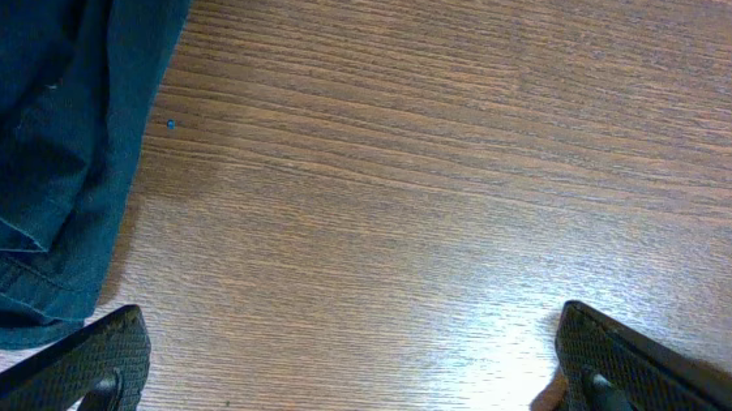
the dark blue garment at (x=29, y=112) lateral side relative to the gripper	left
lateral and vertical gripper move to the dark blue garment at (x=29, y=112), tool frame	left by 10 cm, up by 3 cm
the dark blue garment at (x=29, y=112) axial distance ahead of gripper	6 cm
